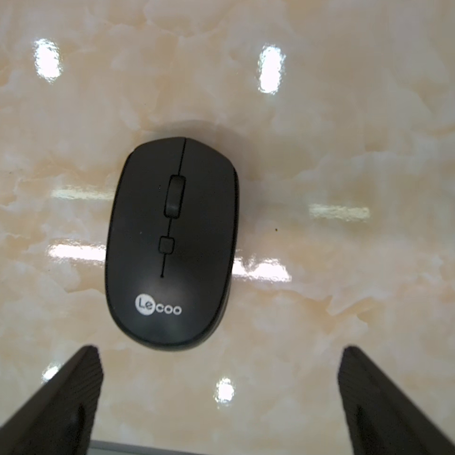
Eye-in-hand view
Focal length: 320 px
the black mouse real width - 5.7 centimetres
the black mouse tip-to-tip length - 8.8 centimetres
